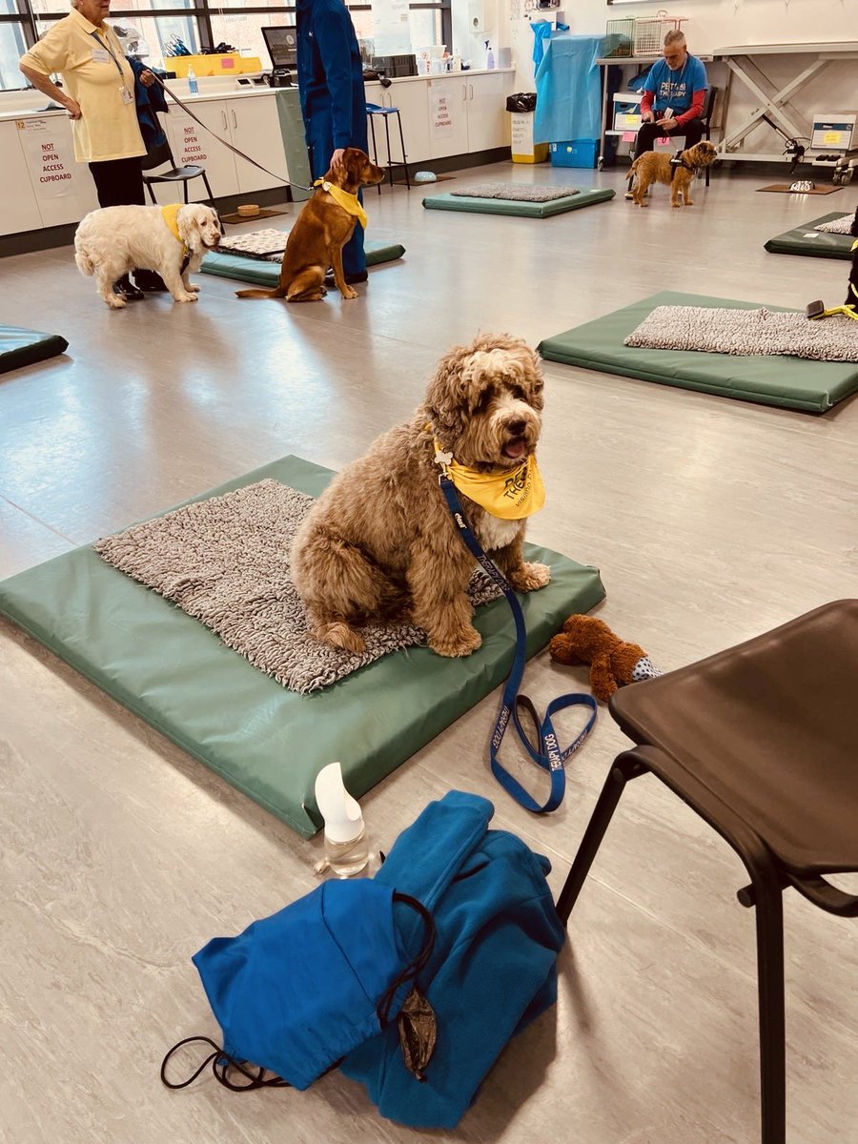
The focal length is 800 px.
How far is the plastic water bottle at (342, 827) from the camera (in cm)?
150.5
